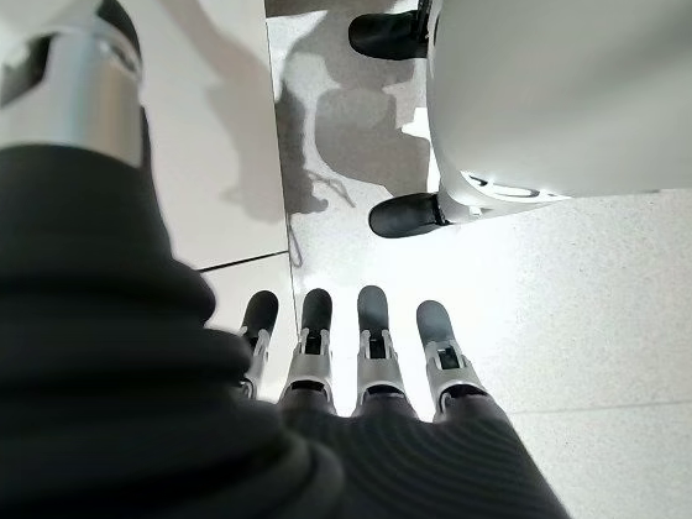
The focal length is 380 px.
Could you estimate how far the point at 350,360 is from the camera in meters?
0.634

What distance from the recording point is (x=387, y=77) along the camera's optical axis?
2.049 feet

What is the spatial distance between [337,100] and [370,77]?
0.066 meters

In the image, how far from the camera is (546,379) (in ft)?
2.113

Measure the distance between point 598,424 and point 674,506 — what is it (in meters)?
0.167

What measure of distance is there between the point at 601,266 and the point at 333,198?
1.450 feet

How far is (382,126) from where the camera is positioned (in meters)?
0.627

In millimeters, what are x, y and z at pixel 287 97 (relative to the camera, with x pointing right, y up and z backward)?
(-98, 270, -620)

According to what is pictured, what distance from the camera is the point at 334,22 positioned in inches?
24.28

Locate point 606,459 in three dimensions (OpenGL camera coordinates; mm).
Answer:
(391, -298, -646)

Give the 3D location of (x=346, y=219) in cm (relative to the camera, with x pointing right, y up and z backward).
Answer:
(0.1, 6.7, -63.0)

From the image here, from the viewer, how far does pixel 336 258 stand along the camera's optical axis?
0.632m

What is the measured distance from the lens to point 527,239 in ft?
2.113

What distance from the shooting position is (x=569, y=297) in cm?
65.0

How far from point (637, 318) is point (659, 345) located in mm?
53

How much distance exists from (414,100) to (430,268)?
0.911ft

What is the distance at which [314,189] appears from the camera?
62.8 centimetres

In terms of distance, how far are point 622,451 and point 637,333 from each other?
0.591ft
